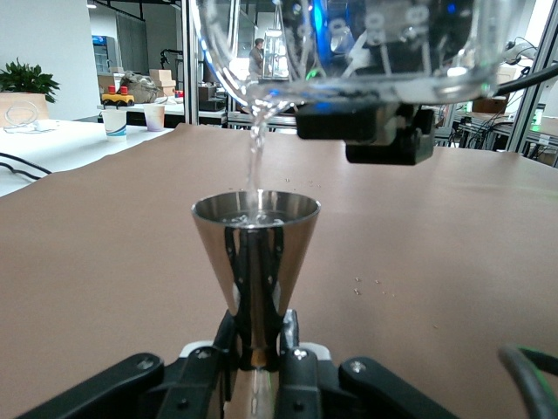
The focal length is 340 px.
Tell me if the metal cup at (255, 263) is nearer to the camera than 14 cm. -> Yes
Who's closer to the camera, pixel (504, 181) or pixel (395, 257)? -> Pixel (395, 257)
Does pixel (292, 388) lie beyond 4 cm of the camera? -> Yes
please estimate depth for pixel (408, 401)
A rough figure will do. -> Approx. 10 cm
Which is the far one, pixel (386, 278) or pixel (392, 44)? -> Pixel (386, 278)
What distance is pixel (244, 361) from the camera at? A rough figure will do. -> Approx. 13 cm
